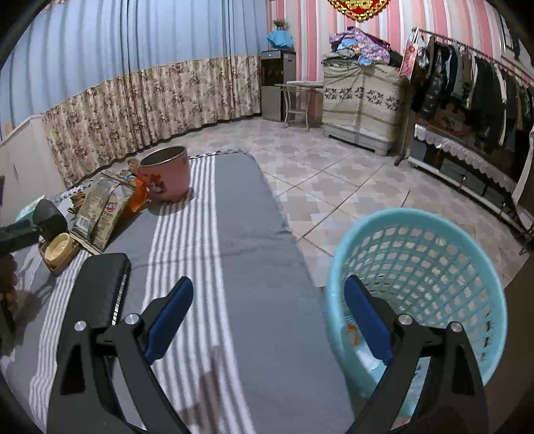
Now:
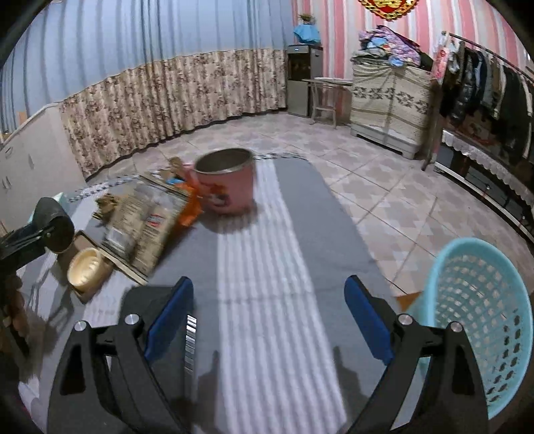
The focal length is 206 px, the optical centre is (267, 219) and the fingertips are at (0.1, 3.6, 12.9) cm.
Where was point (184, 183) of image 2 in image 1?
[136, 178]
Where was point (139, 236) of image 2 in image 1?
[98, 220]
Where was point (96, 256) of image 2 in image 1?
[67, 239]
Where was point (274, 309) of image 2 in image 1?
[186, 268]
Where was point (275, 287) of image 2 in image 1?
[190, 252]
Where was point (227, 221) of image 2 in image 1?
[167, 206]
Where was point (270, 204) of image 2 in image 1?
[203, 190]
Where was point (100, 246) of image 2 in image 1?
[71, 231]
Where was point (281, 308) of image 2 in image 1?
[191, 267]
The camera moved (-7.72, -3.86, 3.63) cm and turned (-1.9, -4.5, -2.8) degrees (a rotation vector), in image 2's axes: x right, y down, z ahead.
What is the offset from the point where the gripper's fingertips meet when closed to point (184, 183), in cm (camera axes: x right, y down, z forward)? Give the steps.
Match in image 1: (136, 178)
Lens distortion: too large to triangulate
Estimated depth ≈ 25.8 cm
Right of the camera ≈ -11.2 cm
Down from the camera ≈ -4.8 cm
From the fingertips = (right, down, depth) - fingertips = (-11.2, -4.8, 25.8) - (0.1, 3.6, 12.9) = (-11.3, -8.4, 12.9) cm
Between the fingers? no
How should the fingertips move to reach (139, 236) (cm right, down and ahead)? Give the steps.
Match in image 1: (98, 220)
Lens distortion: too large to triangulate
Estimated depth ≈ 20.9 cm
Right of the camera ≈ -15.1 cm
Down from the camera ≈ 2.1 cm
From the fingertips = (right, down, depth) - fingertips = (-15.1, 2.1, 20.9) - (0.1, 3.6, 12.9) = (-15.2, -1.5, 8.0) cm
Between the fingers? no
